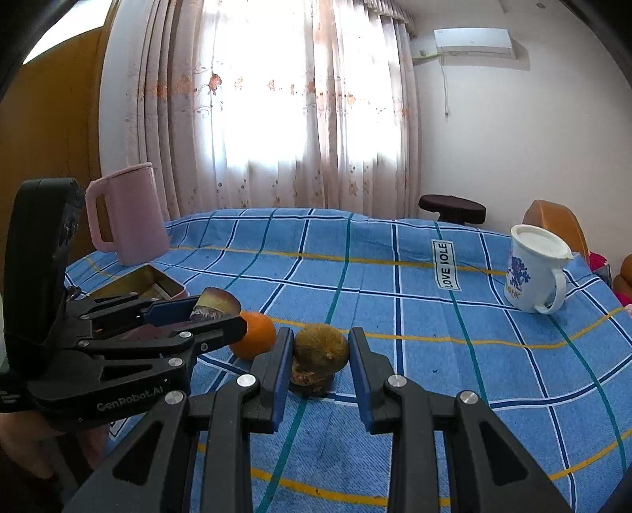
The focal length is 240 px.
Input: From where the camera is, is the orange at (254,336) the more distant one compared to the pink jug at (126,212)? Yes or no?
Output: No
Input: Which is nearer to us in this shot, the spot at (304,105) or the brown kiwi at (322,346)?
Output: brown kiwi at (322,346)
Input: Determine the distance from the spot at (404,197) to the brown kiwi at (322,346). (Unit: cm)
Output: 227
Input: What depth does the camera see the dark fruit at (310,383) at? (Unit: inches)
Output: 7
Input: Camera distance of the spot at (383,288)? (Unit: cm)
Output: 31
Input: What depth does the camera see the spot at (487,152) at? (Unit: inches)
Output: 65
